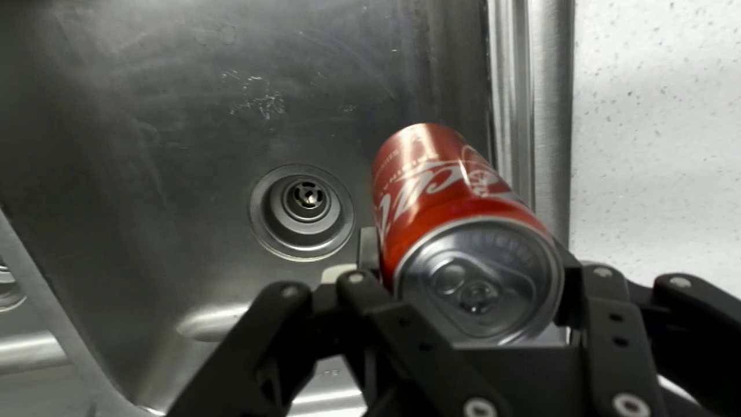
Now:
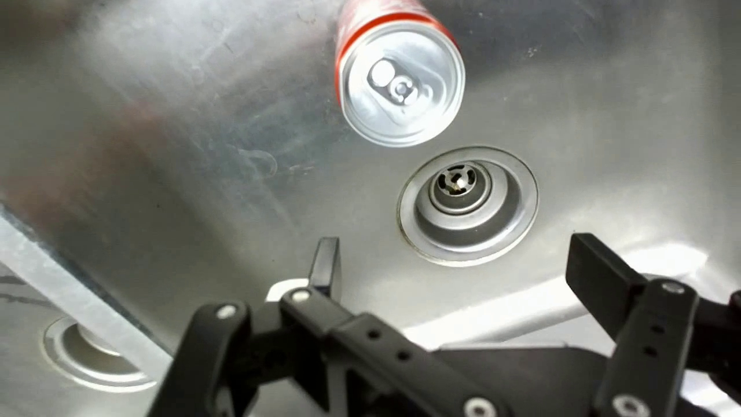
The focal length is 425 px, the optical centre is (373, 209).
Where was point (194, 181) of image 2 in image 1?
[90, 133]
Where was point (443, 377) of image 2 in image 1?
on the gripper
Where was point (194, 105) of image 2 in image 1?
[106, 78]
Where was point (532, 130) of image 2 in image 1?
[349, 162]
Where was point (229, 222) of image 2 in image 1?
[110, 173]
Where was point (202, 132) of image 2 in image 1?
[107, 98]
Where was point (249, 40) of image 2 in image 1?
[157, 45]
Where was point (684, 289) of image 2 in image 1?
on the gripper
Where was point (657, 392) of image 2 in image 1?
on the gripper
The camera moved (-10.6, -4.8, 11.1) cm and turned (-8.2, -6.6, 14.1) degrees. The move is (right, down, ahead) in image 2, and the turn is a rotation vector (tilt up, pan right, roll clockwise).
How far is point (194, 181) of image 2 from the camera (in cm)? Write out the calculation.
In image 1: (90, 133)
Lens distortion: small
Without the rotation = (90, 133) rotated by (8.2, 6.6, -14.1) degrees = (134, 140)
Disparity in x = 134 - 194 = -60 px
Pixels from centre = 134 - 373 = -239 px
Depth = (focal length * move right - pixels from centre * move ahead) / disparity = (425 * (-10.6) - (-239) * 11.1) / (-60) = (-4505 - (-2652.9)) / (-60) = -1852.1 / (-60) = 30.9 cm
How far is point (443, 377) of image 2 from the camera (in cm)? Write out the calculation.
In image 1: it moves with the camera, so can't triangulate
Depth ~ 7.8 cm
